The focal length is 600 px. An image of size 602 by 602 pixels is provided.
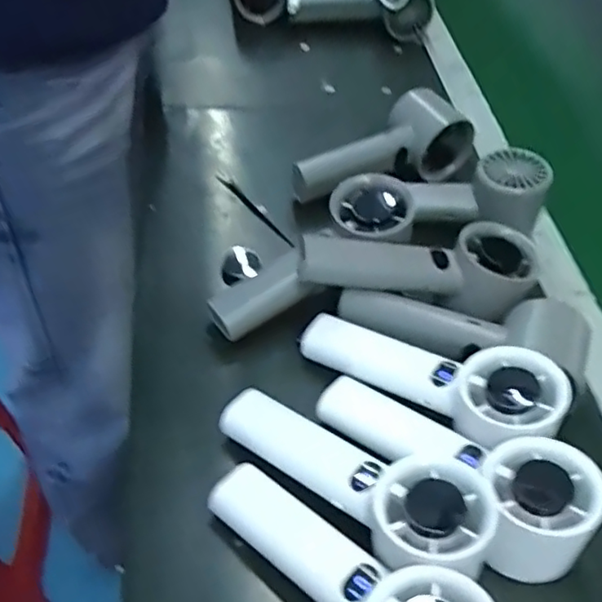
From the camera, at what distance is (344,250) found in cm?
39.5

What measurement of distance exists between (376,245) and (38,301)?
0.35 metres

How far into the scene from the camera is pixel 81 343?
24.82 inches

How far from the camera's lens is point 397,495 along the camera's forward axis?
0.28 meters

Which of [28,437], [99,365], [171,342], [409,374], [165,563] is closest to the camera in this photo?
[165,563]

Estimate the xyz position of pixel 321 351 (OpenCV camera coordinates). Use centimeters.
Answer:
(1.3, 3.4, 38.5)

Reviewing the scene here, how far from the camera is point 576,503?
280 millimetres

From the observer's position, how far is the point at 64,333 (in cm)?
61.9

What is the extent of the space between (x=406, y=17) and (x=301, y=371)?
472mm

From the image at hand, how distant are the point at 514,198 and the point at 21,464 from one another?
3.020 feet

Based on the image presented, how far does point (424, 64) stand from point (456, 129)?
0.22 metres

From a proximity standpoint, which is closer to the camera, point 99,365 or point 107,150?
point 107,150

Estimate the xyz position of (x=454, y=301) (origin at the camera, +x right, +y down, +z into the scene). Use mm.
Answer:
(103, 3, 405)

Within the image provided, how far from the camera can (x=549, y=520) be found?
0.28 metres

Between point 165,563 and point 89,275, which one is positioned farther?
point 89,275

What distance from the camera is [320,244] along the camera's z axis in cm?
39.1

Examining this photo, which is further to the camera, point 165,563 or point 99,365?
point 99,365

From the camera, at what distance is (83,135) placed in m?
0.49

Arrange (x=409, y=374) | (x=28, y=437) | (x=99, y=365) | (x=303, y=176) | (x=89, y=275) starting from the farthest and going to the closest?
(x=28, y=437) → (x=99, y=365) → (x=89, y=275) → (x=303, y=176) → (x=409, y=374)

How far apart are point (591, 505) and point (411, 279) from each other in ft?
0.59

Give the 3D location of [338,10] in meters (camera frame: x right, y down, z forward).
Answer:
(0.040, -0.309, 0.711)

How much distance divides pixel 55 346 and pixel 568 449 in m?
0.51

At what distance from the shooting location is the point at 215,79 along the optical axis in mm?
638
